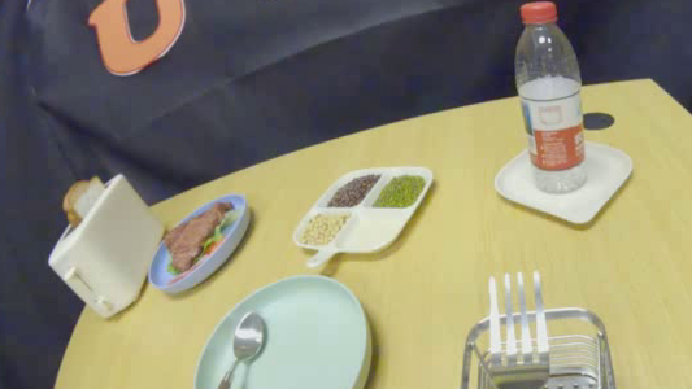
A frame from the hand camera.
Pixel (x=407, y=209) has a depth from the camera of 48.3 centimetres.
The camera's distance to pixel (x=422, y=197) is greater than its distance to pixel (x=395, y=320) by 13.0 centimetres.
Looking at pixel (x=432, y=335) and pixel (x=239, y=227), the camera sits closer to pixel (x=432, y=335).
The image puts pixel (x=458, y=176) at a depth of 52.7 centimetres.
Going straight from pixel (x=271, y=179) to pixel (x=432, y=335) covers 52.3 centimetres.
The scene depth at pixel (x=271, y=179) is 77.8 centimetres.
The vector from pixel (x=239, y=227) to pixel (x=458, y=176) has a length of 32.5 centimetres.
